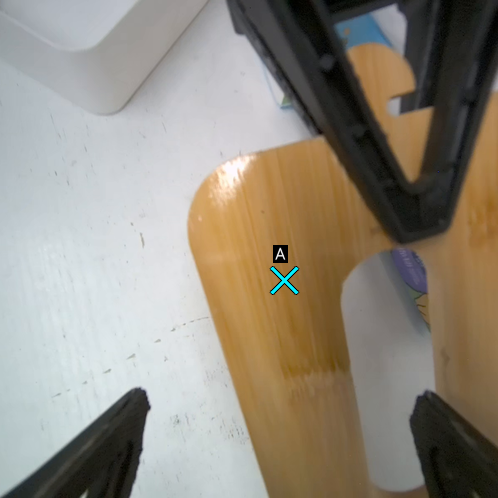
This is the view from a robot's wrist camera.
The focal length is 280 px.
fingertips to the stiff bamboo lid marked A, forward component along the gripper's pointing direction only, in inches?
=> 0.4 in.
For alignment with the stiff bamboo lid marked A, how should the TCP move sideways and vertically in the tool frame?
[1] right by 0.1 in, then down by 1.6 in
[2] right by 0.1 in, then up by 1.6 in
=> 2
